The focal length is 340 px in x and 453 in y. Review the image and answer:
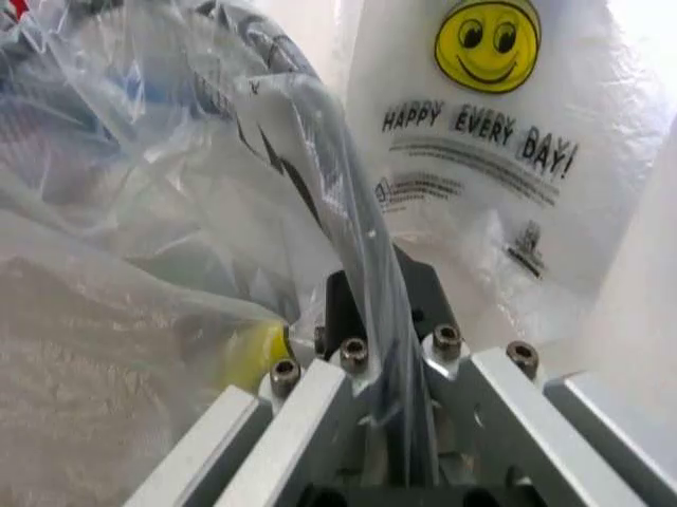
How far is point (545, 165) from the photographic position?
0.29 meters

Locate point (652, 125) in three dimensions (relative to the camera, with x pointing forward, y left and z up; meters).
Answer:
(0.227, -0.212, 0.068)

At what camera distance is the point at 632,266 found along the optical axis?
0.34 m

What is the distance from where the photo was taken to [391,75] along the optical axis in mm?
332

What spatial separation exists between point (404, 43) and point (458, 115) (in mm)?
84

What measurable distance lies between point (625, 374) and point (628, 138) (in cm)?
24.3

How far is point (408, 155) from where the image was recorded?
37.9 cm

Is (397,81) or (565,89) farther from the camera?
(397,81)

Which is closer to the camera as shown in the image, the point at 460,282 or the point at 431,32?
the point at 431,32

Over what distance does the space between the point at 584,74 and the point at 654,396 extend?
29.2cm

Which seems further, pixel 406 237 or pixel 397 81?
pixel 406 237

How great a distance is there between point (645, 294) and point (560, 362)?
100 mm

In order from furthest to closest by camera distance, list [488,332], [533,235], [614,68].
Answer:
[488,332]
[533,235]
[614,68]

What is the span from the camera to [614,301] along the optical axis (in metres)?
0.36

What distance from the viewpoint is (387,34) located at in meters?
0.32

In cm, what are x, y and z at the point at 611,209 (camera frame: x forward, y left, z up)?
(24.7, -20.1, 2.7)

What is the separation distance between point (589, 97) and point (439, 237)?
18.1 cm

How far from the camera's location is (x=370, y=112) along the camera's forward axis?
1.106 ft

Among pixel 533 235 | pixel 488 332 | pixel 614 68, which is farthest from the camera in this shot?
pixel 488 332

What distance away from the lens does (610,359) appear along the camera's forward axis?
0.38 meters

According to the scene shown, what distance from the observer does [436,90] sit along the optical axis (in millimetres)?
358

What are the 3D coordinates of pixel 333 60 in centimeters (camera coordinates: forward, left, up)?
(42.3, 0.3, 18.4)

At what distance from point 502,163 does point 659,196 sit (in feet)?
0.47
